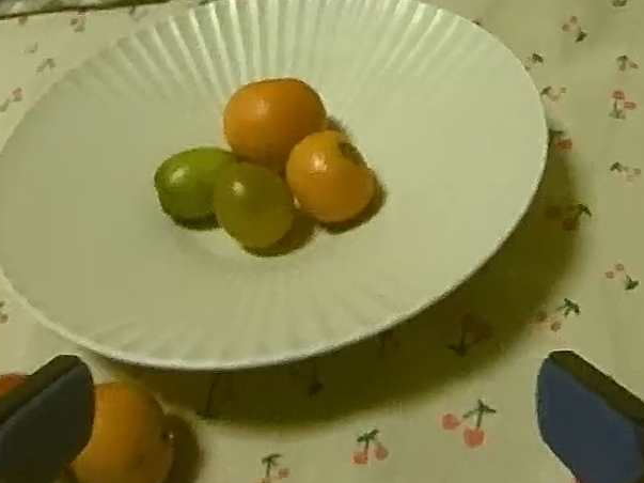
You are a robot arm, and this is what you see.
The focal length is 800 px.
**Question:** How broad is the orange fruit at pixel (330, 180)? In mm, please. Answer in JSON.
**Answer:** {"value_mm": 28}

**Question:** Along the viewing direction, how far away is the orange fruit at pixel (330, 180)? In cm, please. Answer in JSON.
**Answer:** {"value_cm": 28.4}

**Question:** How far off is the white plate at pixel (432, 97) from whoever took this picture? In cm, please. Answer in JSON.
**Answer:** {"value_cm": 31.9}

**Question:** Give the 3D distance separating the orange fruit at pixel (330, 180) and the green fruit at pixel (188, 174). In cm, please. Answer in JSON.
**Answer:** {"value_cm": 5.6}

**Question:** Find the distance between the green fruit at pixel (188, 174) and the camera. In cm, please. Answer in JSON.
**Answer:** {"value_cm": 30.0}

